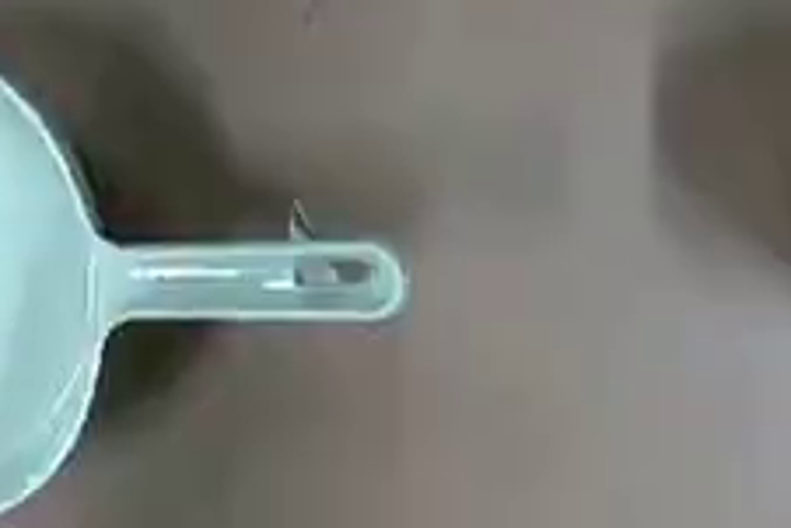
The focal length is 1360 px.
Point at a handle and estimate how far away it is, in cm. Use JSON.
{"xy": [299, 277], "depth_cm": 55.7}
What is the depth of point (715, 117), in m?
0.604
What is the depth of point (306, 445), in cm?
62.9
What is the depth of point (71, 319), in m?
0.601
